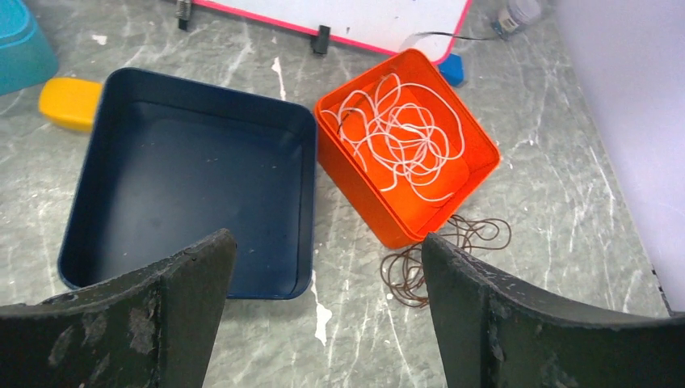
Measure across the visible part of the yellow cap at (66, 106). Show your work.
Real span ≈ 4.4 cm
Edge pixels: (62, 126), (74, 78)
Span in the image = √((74 - 62)² + (126 - 78)²) = 49 px
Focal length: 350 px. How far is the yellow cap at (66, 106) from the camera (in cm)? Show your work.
Depth = focal length × real span / span in the image = 350 × 4.4 / 49 = 31.4 cm
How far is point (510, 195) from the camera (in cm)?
50.5
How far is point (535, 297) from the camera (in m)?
0.079
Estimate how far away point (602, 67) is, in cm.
68.7
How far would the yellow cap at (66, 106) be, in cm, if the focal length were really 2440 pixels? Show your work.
Depth = focal length × real span / span in the image = 2440 × 4.4 / 49 = 219.1 cm
